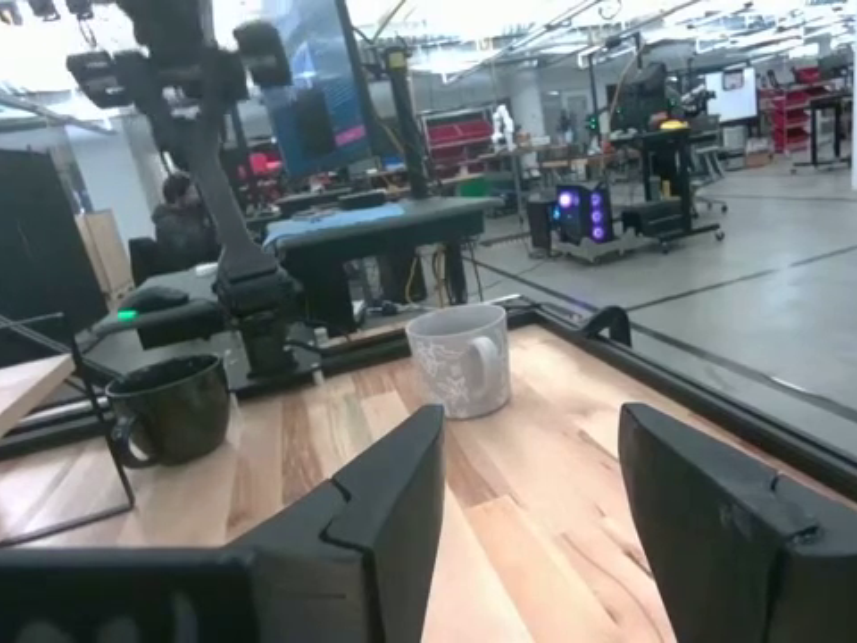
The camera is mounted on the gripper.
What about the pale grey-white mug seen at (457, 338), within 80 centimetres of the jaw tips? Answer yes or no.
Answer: Yes
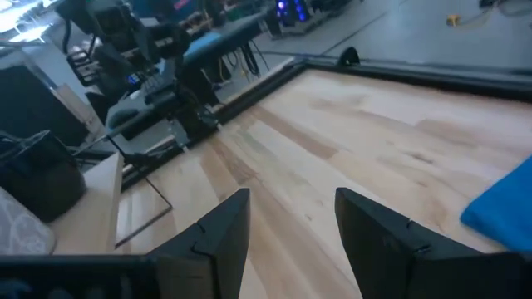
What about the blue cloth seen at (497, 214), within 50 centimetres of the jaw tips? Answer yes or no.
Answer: Yes
